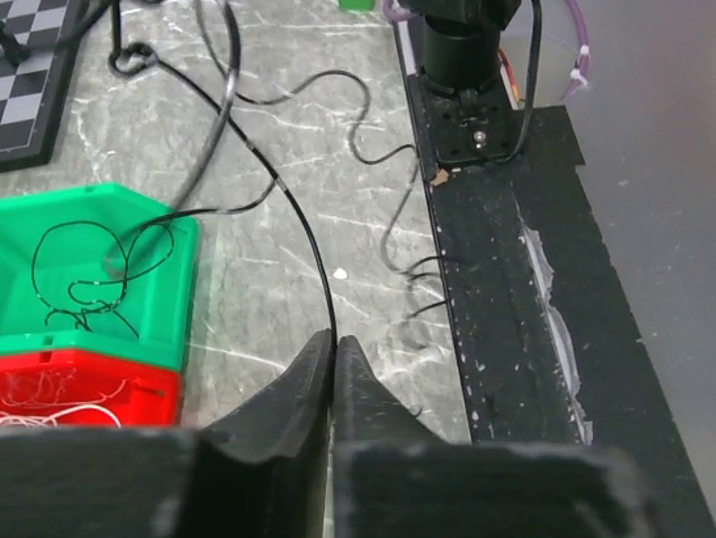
The z-distance from the camera to pixel x=477, y=165 is 0.41 m.
Pixel x=697, y=174 lies at roughly 0.39 m from the camera.
Measured point to point, pixel x=102, y=534 and pixel x=697, y=174 are 0.46 m apart.
The camera's distance to pixel x=526, y=244 comes out to 0.37 m.
From the viewpoint of this photo, pixel x=102, y=534 is 0.03 m away.
Pixel x=631, y=270 lies at roughly 0.35 m from the camera.
The estimated depth of pixel x=588, y=326 from the camera is 0.34 m.
